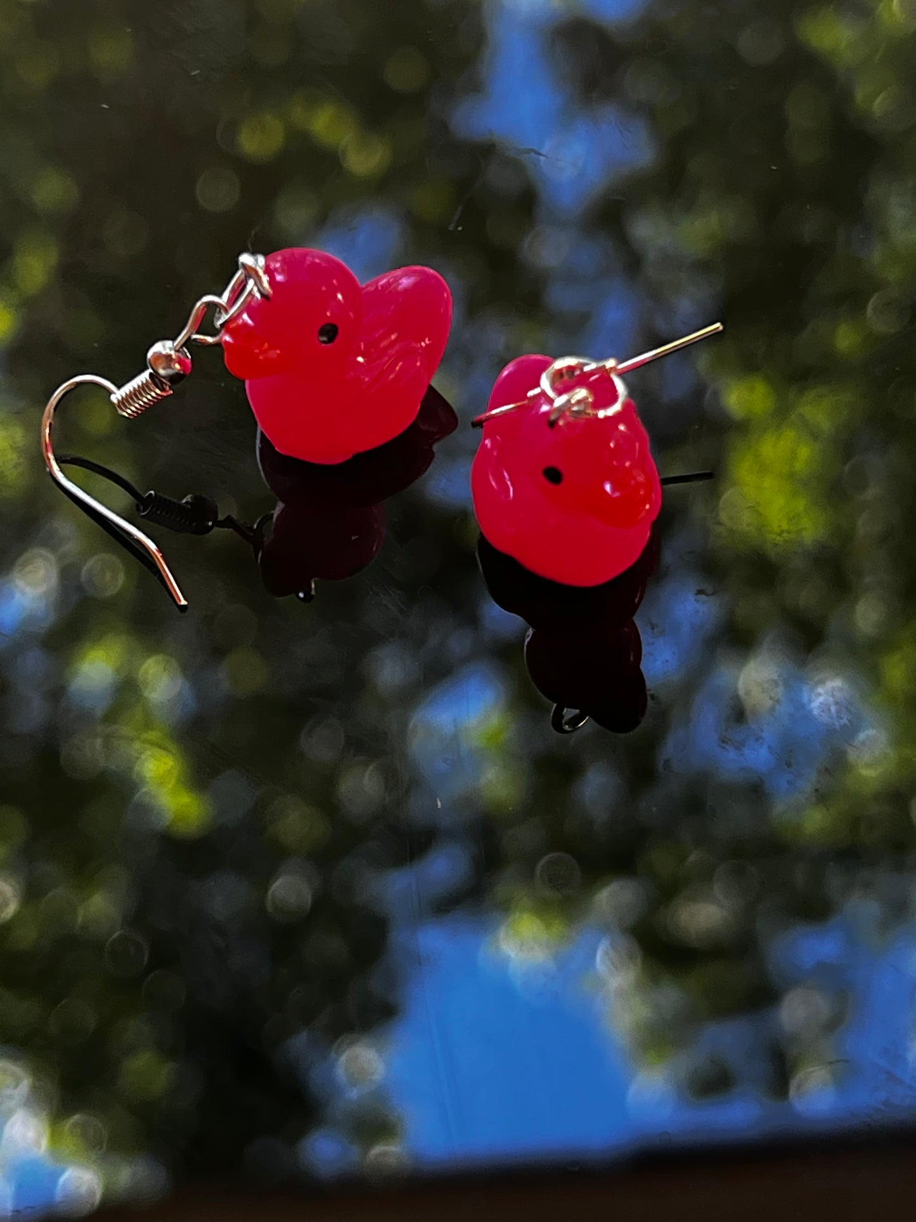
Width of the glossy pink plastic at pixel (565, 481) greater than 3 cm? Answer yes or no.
No.

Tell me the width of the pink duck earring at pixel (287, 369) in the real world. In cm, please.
1.4 cm.

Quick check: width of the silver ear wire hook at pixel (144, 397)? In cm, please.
1.4 cm.

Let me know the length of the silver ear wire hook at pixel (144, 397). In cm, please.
2.1 cm.

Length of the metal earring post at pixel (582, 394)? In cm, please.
1.8 cm.

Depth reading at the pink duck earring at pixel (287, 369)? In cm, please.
10.9 cm.

